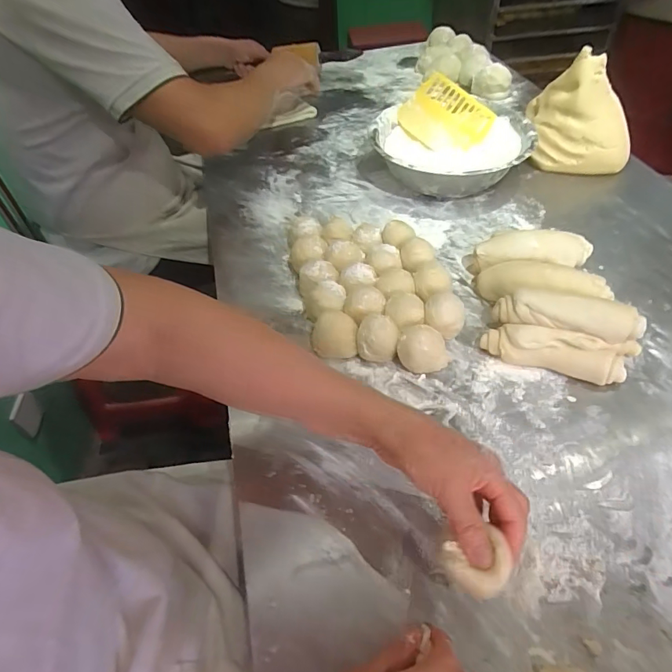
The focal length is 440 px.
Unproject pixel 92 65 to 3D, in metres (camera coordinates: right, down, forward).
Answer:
(-0.365, -0.407, 0.664)

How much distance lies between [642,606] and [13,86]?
107.0 centimetres

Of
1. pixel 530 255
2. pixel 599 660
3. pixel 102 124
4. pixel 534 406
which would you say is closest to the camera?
pixel 599 660

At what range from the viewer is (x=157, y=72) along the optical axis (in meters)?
0.692

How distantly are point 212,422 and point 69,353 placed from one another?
3.533 feet

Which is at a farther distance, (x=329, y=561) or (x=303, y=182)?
(x=303, y=182)

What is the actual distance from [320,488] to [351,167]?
0.644 metres

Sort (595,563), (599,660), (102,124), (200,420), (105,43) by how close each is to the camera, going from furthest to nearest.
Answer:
(200,420), (102,124), (105,43), (595,563), (599,660)

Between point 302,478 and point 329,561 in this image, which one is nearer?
point 329,561

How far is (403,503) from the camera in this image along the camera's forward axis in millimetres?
441

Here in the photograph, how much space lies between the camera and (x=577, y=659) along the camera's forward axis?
0.356 metres

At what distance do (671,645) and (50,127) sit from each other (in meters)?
1.061

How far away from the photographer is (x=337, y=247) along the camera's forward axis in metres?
0.629

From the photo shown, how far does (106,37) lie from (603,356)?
81.1 cm

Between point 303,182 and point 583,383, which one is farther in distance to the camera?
point 303,182

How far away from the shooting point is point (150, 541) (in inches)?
16.74

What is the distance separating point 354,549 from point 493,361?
277 mm

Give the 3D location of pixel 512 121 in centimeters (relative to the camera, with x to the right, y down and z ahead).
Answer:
(31.9, -38.7, 79.6)

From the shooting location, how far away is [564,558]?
1.319 feet

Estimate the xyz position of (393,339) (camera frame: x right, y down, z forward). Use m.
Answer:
(0.070, 0.004, 0.537)

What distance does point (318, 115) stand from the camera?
103.0 cm

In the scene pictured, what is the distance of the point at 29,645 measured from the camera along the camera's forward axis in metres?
0.223

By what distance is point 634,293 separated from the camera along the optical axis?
2.005ft
